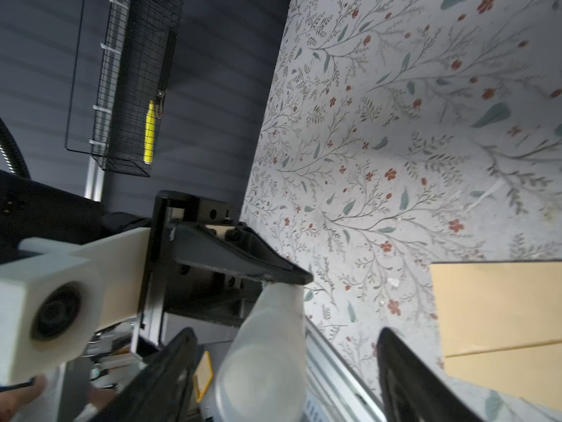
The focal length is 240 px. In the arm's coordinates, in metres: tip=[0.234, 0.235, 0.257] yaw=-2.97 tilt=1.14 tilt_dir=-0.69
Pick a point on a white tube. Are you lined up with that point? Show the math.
White tube: at (260, 383)
Spot straight below the gripper: (487, 304)
Offset right in the picture ~ 0.018 m (as if seen from straight overhead; perspective puts the point's pixel left of the landing spot)
Offset up in the picture ~ -0.005 m
Picture right, in the arm's axes = (cos(yaw), sin(yaw)) = (cos(-2.97), sin(-2.97)) = (-0.985, -0.171)
Picture up, in the arm's axes = (-sin(yaw), cos(yaw)) = (0.171, -0.985)
Move = offset right * picture right + offset up * picture up = 0.018 * (-0.985, -0.171) + (-0.005) * (0.171, -0.985) = (-0.019, 0.002) m
Target = tip + move = (0.234, 0.235) + (-0.019, 0.002) = (0.215, 0.237) m
Distance to move = sqrt((-0.019)**2 + 0.002**2) = 0.019 m
Lined up (within 0.02 m)? 0.019 < 0.02, so yes
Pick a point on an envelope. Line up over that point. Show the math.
Envelope: at (539, 330)
Spot straight below the gripper: (487, 304)
Offset right in the picture ~ 0.033 m
Offset up in the picture ~ -0.017 m
Picture right, in the arm's axes = (cos(yaw), sin(yaw)) = (cos(-2.97), sin(-2.97)) = (-0.985, -0.171)
Picture up, in the arm's axes = (-sin(yaw), cos(yaw)) = (0.171, -0.985)
Move = offset right * picture right + offset up * picture up = 0.033 * (-0.985, -0.171) + (-0.017) * (0.171, -0.985) = (-0.035, 0.011) m
Target = tip + move = (0.234, 0.235) + (-0.035, 0.011) = (0.199, 0.246) m
Distance to move = sqrt((-0.035)**2 + 0.011**2) = 0.037 m
Lined up before moving (within 0.02 m)? 0.037 >= 0.02, so no
